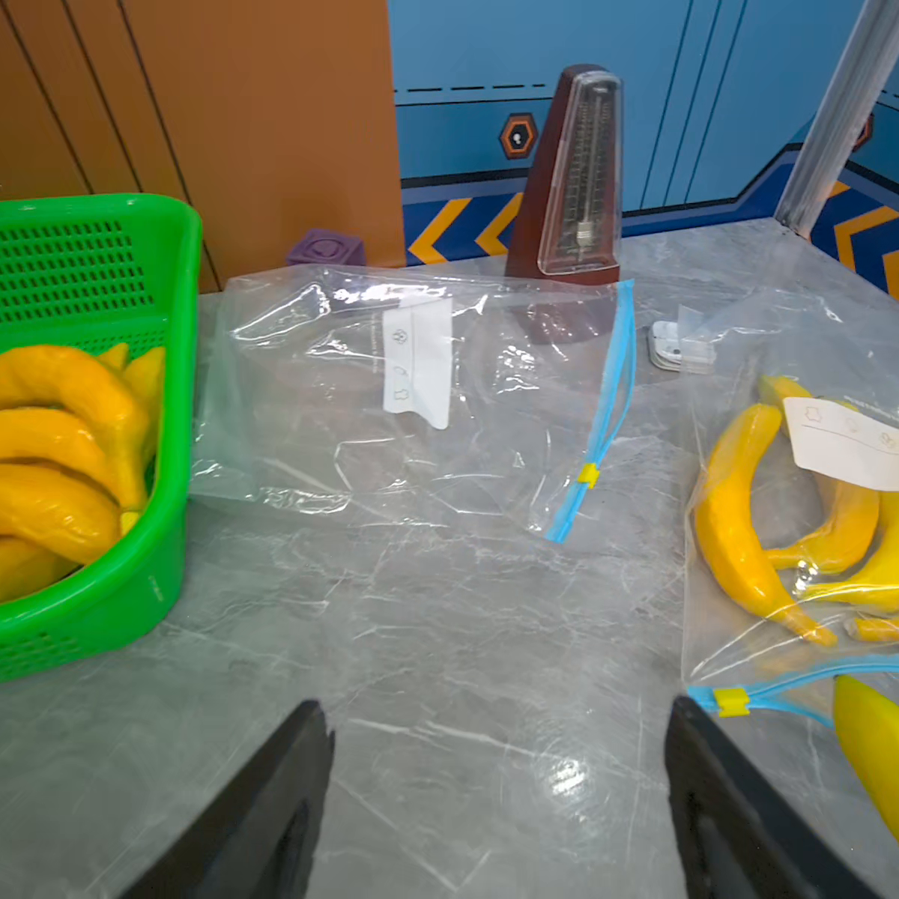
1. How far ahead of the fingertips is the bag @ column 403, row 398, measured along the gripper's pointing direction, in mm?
About 283 mm.
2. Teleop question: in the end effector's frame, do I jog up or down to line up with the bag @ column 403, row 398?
It's down.
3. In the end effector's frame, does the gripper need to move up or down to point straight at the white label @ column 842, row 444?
You'd move down.
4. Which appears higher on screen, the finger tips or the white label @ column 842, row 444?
In the shot, the white label @ column 842, row 444 appears higher than the finger tips.
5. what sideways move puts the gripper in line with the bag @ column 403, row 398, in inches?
Something like 2.8 in to the left.
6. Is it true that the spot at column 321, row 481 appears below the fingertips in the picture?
No.
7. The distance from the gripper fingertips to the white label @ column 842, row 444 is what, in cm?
Roughly 31.2 cm.
